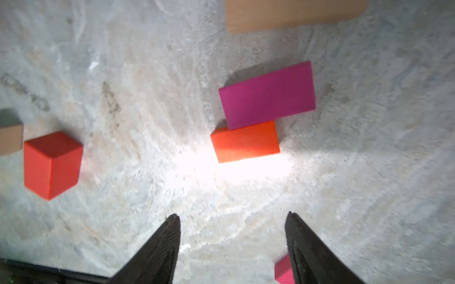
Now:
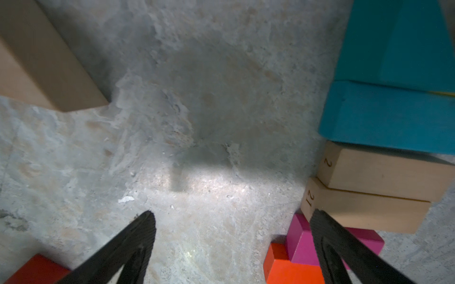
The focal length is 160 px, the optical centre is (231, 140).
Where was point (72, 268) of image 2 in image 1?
[82, 139]
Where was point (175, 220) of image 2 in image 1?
[131, 79]
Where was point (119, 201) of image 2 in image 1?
[90, 68]
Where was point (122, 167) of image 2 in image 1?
[82, 33]
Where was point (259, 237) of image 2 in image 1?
[206, 84]
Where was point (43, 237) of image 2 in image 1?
[59, 113]
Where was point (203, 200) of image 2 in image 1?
[145, 51]
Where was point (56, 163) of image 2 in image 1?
[46, 42]
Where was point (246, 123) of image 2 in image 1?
out of view
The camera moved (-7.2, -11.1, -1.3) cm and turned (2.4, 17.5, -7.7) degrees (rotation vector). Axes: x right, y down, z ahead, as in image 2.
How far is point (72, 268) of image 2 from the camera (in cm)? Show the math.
In image 1: (82, 139)
Lens distortion: small, but non-square pixels can throw off triangulation
Depth ≈ 12.4 cm
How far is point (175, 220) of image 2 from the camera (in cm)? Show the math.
In image 1: (131, 79)
Lens distortion: small, but non-square pixels can throw off triangulation
Depth ≈ 11.8 cm
